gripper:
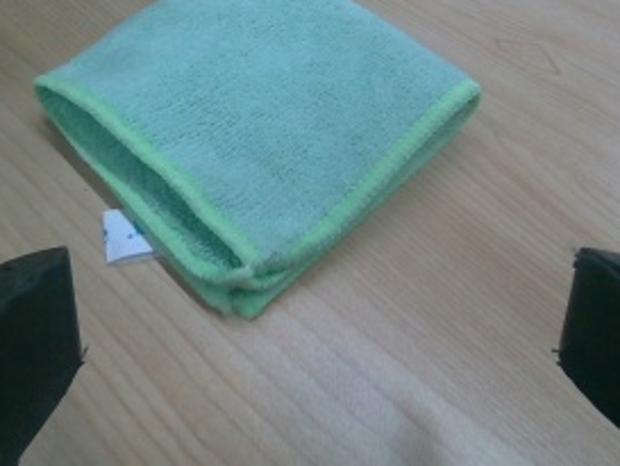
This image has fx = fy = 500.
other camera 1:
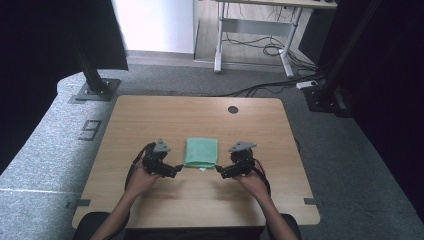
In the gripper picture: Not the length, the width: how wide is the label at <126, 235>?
About 0.013 meters.
